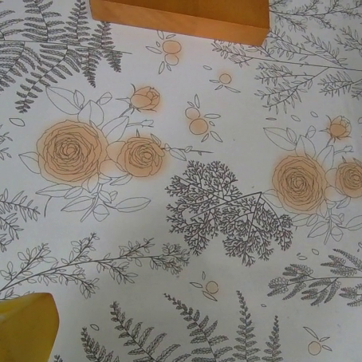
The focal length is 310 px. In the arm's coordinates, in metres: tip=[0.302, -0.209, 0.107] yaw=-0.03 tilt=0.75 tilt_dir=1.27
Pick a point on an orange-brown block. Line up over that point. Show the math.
Orange-brown block: pixel (179, 14)
Going straight down, the gripper lands at: (174, 292)
Offset right in the image ≈ -0.001 m
Offset up in the image ≈ 0.174 m
Image right, in the arm's axes = (cos(yaw), sin(yaw)) = (cos(-0.03), sin(-0.03)) = (1.000, -0.030)
Image up, in the arm's axes = (-sin(yaw), cos(yaw)) = (0.030, 1.000)
Move = offset right × image right + offset up × image up = -0.001 × (1.000, -0.030) + 0.174 × (0.030, 1.000) = (0.004, 0.174) m
Target = tip + move = (0.302, -0.209) + (0.004, 0.174) = (0.306, -0.035) m
Distance to move = √(0.004² + 0.174²) = 0.174 m
Lined up before the move (within 0.02 m)? 0.174 ≥ 0.02, so no
